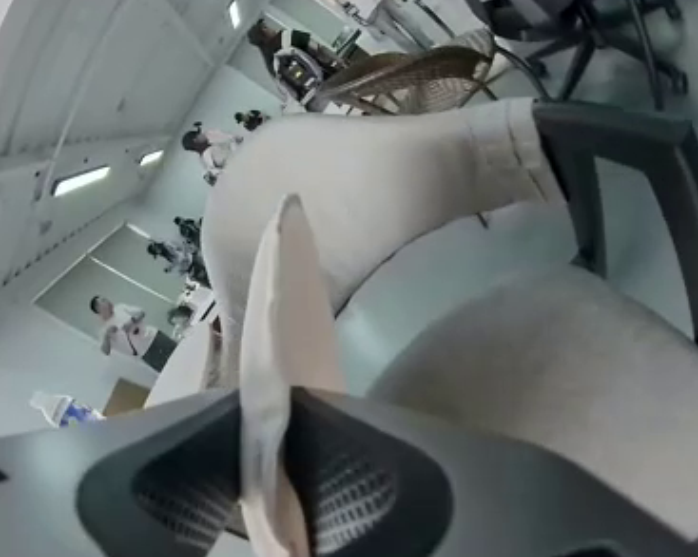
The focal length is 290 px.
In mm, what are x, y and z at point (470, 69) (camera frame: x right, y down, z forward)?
(333, -500, 613)

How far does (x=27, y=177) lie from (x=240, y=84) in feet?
14.942

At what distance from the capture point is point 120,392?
238.0 centimetres

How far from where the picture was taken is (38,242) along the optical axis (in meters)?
2.247

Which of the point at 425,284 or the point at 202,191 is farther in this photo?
the point at 202,191

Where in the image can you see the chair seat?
(565, 371)

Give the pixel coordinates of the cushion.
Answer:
(280,314)

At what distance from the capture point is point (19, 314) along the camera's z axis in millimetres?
1862

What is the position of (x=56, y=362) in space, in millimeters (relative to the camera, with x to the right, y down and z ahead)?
(-2994, 1024, 1990)

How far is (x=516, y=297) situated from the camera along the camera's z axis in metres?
0.331

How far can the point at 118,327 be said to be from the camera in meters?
2.404

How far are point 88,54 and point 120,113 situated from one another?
1.403 meters

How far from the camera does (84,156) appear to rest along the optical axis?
7.481 feet

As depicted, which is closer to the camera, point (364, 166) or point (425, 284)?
point (364, 166)

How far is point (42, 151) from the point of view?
147.8 cm

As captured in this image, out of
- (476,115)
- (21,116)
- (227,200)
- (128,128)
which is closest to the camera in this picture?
(476,115)

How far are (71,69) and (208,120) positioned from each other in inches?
147.06

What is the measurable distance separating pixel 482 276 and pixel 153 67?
4.510 m

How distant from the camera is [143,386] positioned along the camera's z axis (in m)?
2.670
